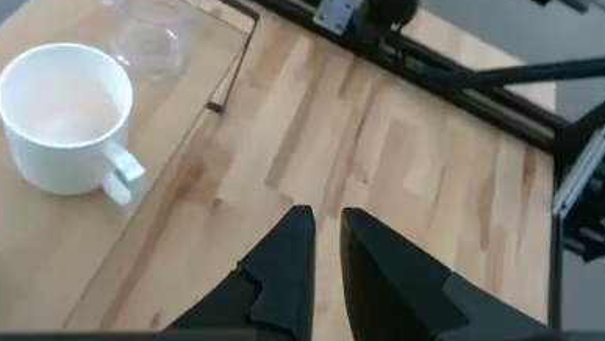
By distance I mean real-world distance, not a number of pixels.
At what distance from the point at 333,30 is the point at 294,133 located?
0.20m

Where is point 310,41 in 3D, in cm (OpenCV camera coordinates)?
(1.1, -19.9, 76.8)

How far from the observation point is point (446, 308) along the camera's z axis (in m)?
0.07

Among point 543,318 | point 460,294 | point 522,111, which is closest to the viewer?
point 460,294

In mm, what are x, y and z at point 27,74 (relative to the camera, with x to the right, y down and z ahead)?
(-186, -65, 330)

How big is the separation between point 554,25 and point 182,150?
91.39 inches

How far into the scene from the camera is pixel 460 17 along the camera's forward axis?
2.18 m

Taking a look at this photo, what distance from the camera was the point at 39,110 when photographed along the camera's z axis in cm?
34.8

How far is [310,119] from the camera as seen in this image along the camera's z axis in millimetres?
698

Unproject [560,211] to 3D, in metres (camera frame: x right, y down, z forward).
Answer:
(0.381, 0.060, 0.767)

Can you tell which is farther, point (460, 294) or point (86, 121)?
point (86, 121)

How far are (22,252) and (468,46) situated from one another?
767 mm

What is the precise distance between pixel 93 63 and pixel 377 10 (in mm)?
477

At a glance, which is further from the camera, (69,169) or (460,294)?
(69,169)

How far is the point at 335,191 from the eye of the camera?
656 millimetres

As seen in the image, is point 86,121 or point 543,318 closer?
point 86,121

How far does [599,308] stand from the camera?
5.538ft

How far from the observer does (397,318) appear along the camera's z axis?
0.228 feet

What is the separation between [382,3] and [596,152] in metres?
0.38

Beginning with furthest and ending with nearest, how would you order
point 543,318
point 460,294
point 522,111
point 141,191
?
point 522,111 → point 543,318 → point 141,191 → point 460,294

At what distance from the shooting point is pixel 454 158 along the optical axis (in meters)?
0.75

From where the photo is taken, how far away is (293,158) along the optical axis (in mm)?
657

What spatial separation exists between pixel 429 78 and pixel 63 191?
1.897 ft
